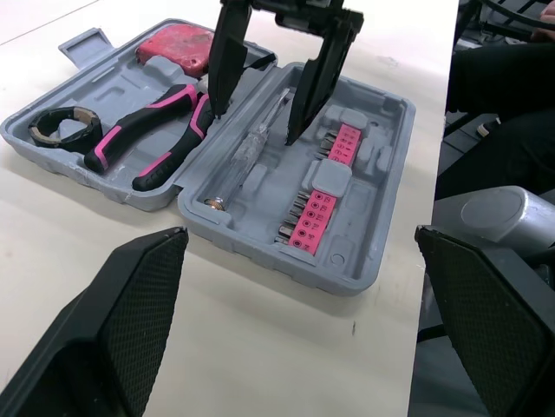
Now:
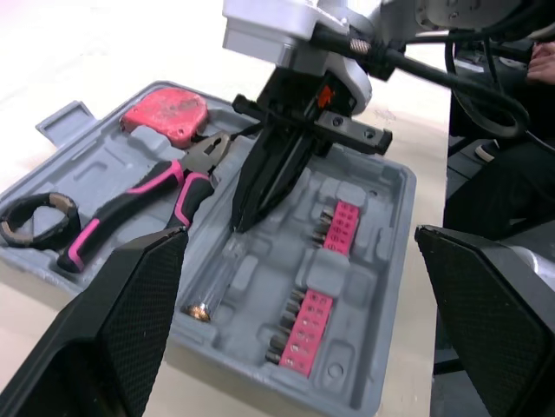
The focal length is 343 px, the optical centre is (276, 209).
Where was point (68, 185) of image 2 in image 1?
[89, 103]
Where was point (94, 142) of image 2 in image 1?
[112, 67]
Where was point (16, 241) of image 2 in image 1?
[46, 141]
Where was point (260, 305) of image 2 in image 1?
[270, 202]
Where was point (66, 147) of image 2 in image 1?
[86, 69]
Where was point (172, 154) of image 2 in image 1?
[185, 80]
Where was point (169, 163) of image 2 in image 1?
[184, 86]
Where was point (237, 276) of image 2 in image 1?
[248, 180]
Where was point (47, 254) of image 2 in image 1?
[74, 154]
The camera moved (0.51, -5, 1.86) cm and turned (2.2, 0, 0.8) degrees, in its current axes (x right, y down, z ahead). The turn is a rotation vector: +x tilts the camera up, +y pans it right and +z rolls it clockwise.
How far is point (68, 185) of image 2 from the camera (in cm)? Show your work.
Same point in image 1: (89, 103)
Lens distortion: small
With the camera's turn undone = (89, 103) rotated by (-2.2, 0, -0.8) degrees = (90, 120)
Shift in y = 120 - 185 = -65 px
Pixels from centre = 120 - 209 = -89 px
Depth = (focal length * move down - pixels from centre * move ahead) / shift = (343 * (-5) - (-89) * 1.86) / (-65) = (-1715 - (-165.54)) / (-65) = -1549.46 / (-65) = 23.8 cm
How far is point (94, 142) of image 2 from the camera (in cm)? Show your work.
Same point in image 1: (112, 67)
Lens distortion: small
With the camera's turn undone = (112, 67) rotated by (-2.2, 0, -0.8) degrees = (113, 84)
Shift in y = 84 - 142 = -58 px
Pixels from centre = 84 - 209 = -125 px
Depth = (focal length * move down - pixels from centre * move ahead) / shift = (343 * (-5) - (-125) * 1.86) / (-58) = (-1715 - (-232.5)) / (-58) = -1482.5 / (-58) = 25.6 cm
